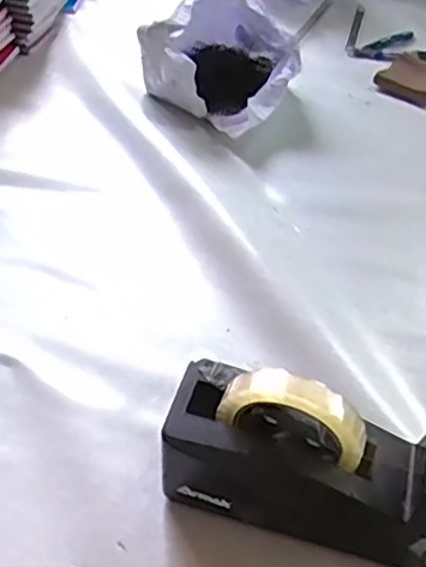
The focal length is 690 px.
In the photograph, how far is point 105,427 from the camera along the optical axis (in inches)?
23.38

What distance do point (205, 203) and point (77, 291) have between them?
0.622 feet

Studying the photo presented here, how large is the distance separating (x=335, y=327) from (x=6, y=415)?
1.040ft

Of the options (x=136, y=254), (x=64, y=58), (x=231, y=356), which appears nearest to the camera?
(x=231, y=356)

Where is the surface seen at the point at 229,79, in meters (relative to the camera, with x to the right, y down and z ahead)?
(0.025, -0.305, 1.030)

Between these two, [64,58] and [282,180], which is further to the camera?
[64,58]

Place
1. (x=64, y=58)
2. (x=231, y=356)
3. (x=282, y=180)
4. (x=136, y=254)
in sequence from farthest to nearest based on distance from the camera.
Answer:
(x=64, y=58) → (x=282, y=180) → (x=136, y=254) → (x=231, y=356)

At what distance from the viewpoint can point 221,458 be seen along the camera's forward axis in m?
0.48

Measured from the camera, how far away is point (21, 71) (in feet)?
3.47

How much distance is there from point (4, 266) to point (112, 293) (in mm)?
123

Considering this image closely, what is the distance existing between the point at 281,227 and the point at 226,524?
1.172 ft

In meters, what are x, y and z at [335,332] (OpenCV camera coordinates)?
(0.119, 0.048, 0.677)

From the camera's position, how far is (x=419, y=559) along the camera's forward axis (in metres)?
0.50

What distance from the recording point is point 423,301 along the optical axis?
717mm

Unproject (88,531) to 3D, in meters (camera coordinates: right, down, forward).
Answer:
(-0.094, 0.188, 0.528)

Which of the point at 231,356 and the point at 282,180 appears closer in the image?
the point at 231,356

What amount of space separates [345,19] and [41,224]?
2.169 feet

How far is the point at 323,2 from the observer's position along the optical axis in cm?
116.2

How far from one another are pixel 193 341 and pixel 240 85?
0.52 meters

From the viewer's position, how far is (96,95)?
3.211ft

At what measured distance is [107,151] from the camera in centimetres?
85.7

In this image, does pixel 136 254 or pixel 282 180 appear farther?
pixel 282 180

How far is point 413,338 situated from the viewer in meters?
0.68
